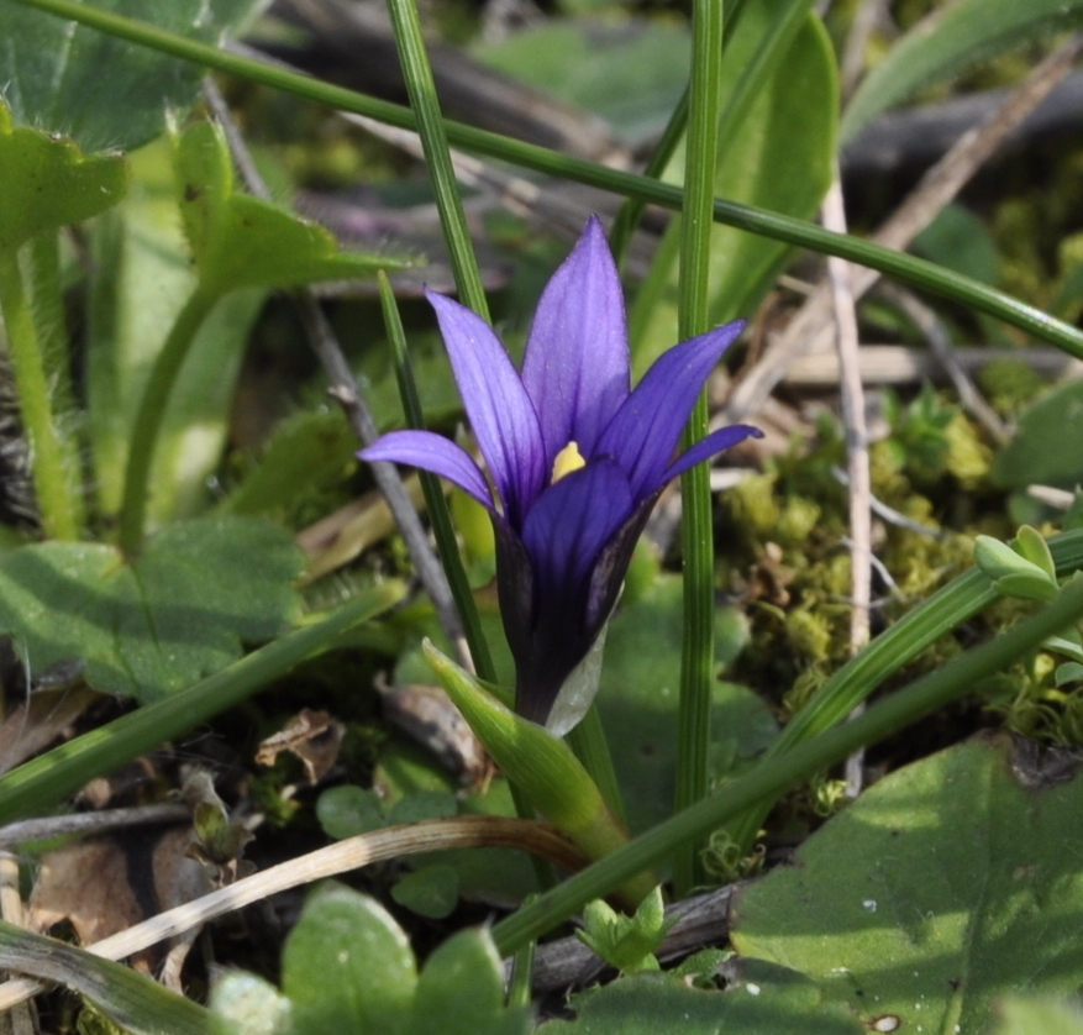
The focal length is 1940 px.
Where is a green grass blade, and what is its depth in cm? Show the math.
Location: (437, 495)
Edges: (382, 273), (485, 681)
Size in pixels = sqrt((485 - 382)^2 + (681 - 273)^2) = 421 px
Real size ≈ 1.8 cm
Distance = focal length * real size / size in pixels = 1940 * 1.8 / 421 = 8.3 cm
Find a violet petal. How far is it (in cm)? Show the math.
Location: (579, 347)
Edges: (550, 468), (594, 216)
Size in pixels = sqrt((594 - 550)^2 + (468 - 216)^2) = 256 px
Real size ≈ 1.0 cm
Distance = focal length * real size / size in pixels = 1940 * 1.0 / 256 = 7.6 cm
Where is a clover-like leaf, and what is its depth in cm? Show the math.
Location: (251, 226)
Edges: (174, 164), (367, 276)
Size in pixels = sqrt((367 - 174)^2 + (276 - 164)^2) = 223 px
Real size ≈ 1.0 cm
Distance = focal length * real size / size in pixels = 1940 * 1.0 / 223 = 8.7 cm
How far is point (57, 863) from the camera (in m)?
0.086
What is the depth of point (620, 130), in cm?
13.0
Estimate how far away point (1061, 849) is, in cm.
7.8
